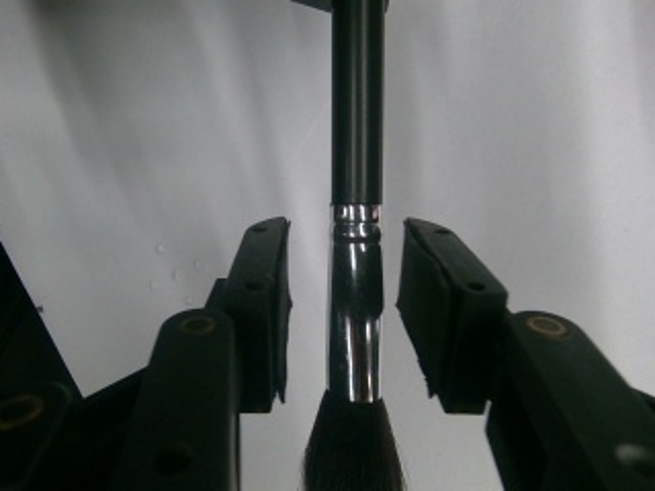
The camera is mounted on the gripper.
camera depth of the makeup brush at <355, 185> ... 0.088 metres
camera-to-surface at <226, 453> distance ... 0.048 metres
the surface at <617, 350> camera distance ... 0.184 metres
measured distance the makeup brush at <355, 185> to the surface at <633, 248> ... 0.140 metres
the surface at <263, 170> depth ... 0.156 metres
viewer distance to the surface at <367, 156> ... 0.088 metres
3D dist the surface at <529, 93> to the surface at <617, 350> ... 0.110 metres
